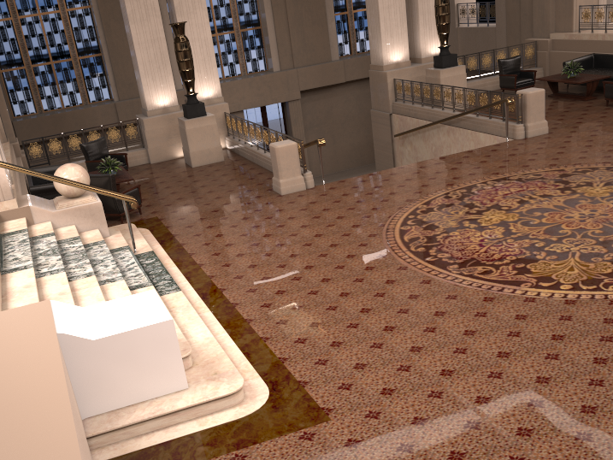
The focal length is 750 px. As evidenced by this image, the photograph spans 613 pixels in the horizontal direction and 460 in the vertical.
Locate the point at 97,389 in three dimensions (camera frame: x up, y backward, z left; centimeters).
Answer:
(-132, -610, 174)

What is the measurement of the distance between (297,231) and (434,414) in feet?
17.4

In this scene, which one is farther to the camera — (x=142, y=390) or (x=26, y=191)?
(x=26, y=191)

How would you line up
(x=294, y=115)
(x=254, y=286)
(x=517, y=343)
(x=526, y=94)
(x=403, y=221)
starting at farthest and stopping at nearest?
(x=294, y=115), (x=526, y=94), (x=403, y=221), (x=254, y=286), (x=517, y=343)

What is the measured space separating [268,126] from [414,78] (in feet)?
24.6

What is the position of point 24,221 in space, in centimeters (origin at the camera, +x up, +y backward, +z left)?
(12, -1003, 376)

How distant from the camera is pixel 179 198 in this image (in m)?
13.5

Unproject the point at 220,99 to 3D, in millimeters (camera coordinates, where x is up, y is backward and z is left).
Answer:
(2910, -17432, 1954)

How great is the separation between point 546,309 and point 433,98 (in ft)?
34.1

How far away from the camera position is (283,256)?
9.83 meters

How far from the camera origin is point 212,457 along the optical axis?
560cm

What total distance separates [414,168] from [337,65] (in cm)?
1250

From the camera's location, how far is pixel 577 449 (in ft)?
16.8

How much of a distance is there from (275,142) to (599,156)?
5.23 meters

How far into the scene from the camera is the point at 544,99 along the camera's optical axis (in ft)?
46.7

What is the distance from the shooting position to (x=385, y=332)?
23.9 feet

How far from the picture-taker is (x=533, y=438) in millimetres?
5319

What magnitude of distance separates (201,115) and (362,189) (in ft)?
16.1

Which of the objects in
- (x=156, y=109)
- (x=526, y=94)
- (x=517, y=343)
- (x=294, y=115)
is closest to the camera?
(x=517, y=343)

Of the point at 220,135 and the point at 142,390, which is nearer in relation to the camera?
the point at 142,390

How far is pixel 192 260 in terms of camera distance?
33.3 ft

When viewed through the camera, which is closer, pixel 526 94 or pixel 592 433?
pixel 592 433

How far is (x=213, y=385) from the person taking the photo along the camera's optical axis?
639 cm
